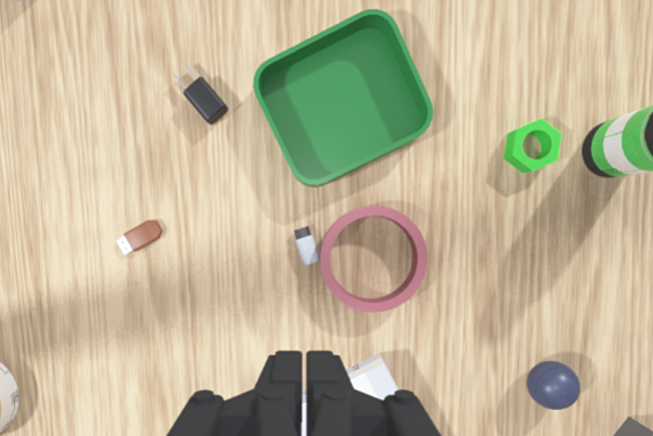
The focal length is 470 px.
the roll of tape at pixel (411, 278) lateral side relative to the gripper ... Right
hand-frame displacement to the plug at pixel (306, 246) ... 0.2cm to the right, 0.4cm up and 28.8cm forward
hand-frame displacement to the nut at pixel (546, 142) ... 21.0cm to the right, 9.3cm up and 29.0cm forward
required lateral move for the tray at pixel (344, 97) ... Right
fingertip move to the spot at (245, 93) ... 5.2cm to the left, 13.8cm up and 31.2cm forward
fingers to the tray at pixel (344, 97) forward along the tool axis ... 30.6cm
